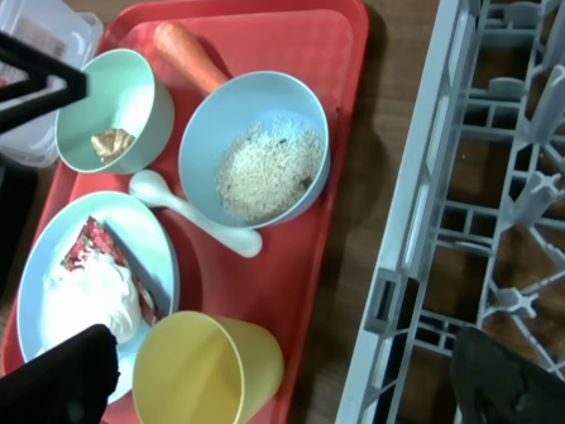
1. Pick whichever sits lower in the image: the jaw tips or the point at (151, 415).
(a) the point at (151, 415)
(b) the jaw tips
(a)
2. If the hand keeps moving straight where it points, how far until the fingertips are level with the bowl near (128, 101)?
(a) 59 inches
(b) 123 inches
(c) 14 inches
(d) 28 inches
(c)
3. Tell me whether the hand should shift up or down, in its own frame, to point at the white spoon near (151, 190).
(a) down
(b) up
(a)
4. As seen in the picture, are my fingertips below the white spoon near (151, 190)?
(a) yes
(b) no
(a)
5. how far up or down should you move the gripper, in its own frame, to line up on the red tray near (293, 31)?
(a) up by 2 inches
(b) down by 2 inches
(a)
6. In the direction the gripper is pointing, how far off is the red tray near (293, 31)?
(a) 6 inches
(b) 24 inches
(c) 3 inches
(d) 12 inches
(d)
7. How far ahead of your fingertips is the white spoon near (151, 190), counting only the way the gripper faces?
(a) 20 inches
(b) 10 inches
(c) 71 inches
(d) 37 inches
(b)
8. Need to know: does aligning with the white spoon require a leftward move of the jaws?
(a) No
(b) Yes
(b)
